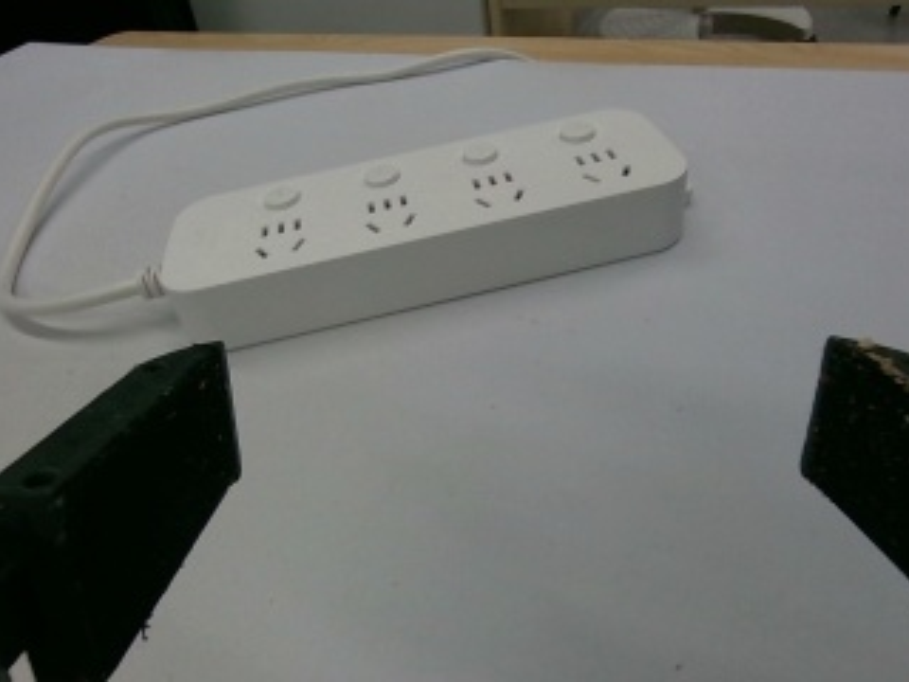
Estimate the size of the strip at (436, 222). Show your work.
Physical size ≈ 20.0 cm
Opposite edges: (156, 287), (685, 166)
Size in the image = √((685 - 156)² + (287 - 166)²) = 543 px
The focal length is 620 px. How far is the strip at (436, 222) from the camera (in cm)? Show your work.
Distance from the camera = focal length × physical size / size in the image = 620 × 20.0 / 543 = 22.8 cm
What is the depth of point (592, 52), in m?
0.456
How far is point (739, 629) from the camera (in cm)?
14.1
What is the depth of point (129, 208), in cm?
33.7
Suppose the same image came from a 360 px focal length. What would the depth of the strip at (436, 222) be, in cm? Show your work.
Distance from the camera = focal length × physical size / size in the image = 360 × 20.0 / 543 = 13.3 cm
